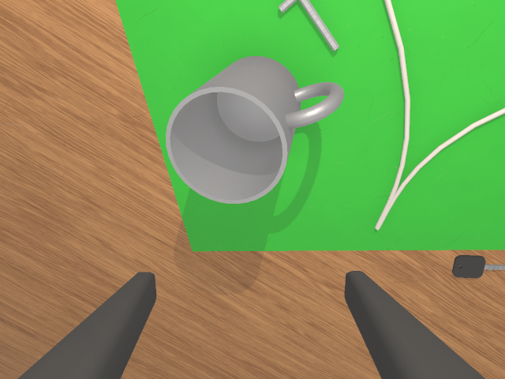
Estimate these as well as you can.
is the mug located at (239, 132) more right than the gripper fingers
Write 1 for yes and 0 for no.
0

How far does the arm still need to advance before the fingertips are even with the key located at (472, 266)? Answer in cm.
About 19.8 cm.

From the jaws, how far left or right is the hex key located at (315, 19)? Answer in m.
Right by 0.050 m.

